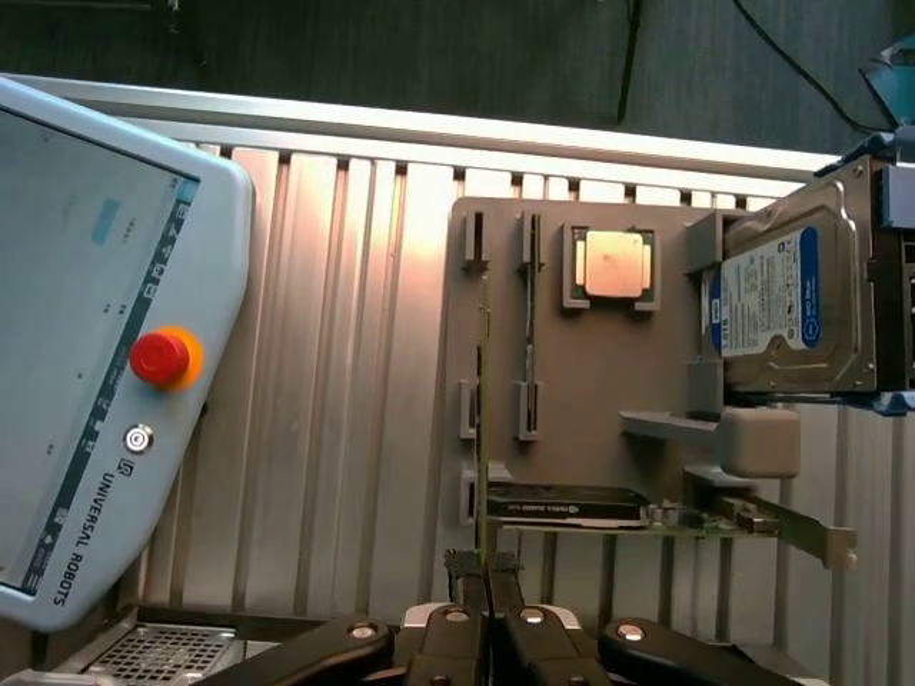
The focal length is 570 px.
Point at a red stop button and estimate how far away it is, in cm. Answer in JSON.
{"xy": [159, 359], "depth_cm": 30.8}
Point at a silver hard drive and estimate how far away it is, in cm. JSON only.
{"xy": [772, 295], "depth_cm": 29.5}
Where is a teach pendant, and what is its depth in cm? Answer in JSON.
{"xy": [100, 345], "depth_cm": 33.3}
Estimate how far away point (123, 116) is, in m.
0.382
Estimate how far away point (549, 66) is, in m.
1.299
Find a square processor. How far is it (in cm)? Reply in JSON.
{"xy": [614, 265], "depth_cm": 36.4}
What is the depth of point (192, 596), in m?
0.355
